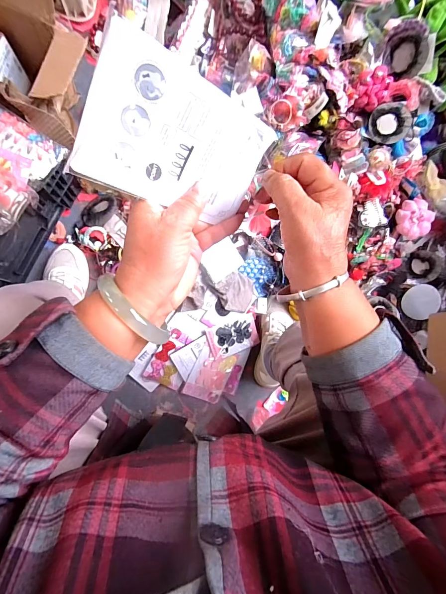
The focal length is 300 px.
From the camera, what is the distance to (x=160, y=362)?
72.8 cm

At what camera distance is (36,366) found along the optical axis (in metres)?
0.215

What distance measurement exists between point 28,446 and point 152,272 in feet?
0.498

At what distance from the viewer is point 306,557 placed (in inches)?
6.73

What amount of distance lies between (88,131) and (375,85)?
0.765 meters

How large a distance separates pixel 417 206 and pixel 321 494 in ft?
2.547

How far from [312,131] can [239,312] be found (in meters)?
0.474

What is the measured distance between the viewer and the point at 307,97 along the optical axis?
0.678 metres

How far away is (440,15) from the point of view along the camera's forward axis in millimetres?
670

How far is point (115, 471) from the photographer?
23.5cm

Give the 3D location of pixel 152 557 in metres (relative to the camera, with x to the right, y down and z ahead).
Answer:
(-0.044, 0.163, 0.188)

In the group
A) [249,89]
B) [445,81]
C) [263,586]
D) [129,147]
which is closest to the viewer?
[263,586]

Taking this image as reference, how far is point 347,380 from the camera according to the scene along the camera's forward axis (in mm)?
256

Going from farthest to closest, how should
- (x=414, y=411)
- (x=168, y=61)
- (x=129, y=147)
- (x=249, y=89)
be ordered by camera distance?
(x=249, y=89)
(x=414, y=411)
(x=129, y=147)
(x=168, y=61)

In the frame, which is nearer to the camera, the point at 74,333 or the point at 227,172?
the point at 74,333

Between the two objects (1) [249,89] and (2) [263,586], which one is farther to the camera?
(1) [249,89]

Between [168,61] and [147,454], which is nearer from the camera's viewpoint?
[168,61]

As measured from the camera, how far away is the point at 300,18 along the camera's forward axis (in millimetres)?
648

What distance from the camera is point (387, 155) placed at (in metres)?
0.718

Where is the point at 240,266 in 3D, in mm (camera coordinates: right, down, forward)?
(42, -76, 745)

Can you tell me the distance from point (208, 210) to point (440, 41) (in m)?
0.831

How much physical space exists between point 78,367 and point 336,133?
798mm

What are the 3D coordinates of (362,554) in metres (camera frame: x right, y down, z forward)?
(0.094, 0.173, 0.202)
